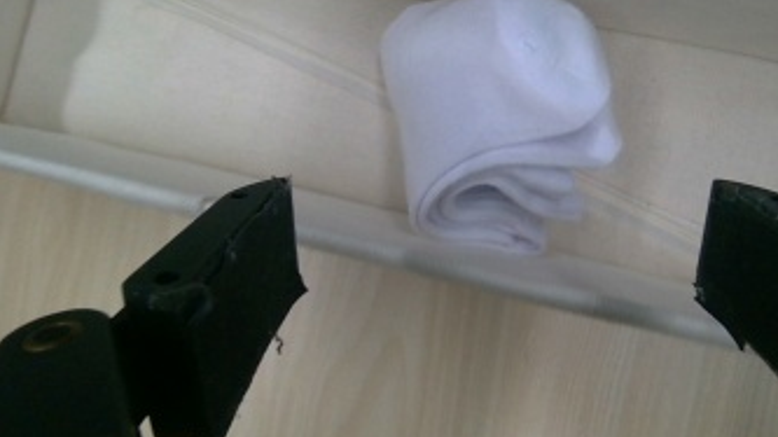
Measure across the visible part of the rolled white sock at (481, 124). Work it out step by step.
Physical span ≈ 8.5 cm
Endpoints: (399, 140), (611, 100)
Span in the image = √((611 - 399)² + (140 - 100)²) = 216 px
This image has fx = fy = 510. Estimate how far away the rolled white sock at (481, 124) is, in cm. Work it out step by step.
Depth = focal length × physical span / span in the image = 510 × 8.5 / 216 = 20.1 cm
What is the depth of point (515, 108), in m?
0.187
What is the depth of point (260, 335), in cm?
8.3
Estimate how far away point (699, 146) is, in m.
0.211
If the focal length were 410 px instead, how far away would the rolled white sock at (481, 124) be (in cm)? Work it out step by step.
Depth = focal length × physical span / span in the image = 410 × 8.5 / 216 = 16.1 cm
